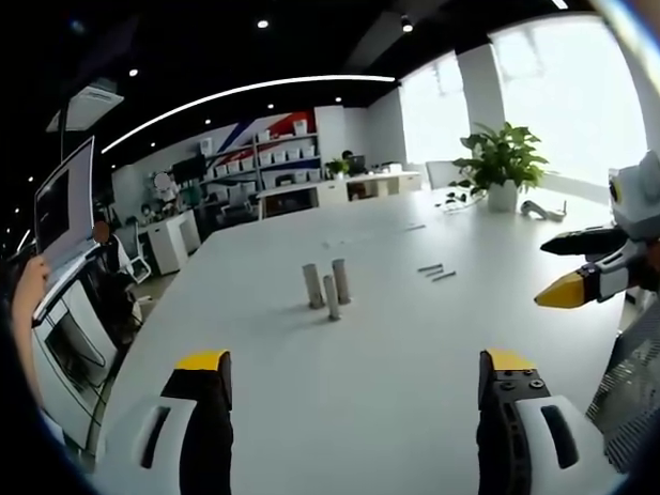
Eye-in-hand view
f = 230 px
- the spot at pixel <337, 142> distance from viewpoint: 5.2 m
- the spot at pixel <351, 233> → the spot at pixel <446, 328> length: 0.4 m
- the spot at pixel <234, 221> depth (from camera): 4.6 m
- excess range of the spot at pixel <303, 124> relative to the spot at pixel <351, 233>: 4.2 m
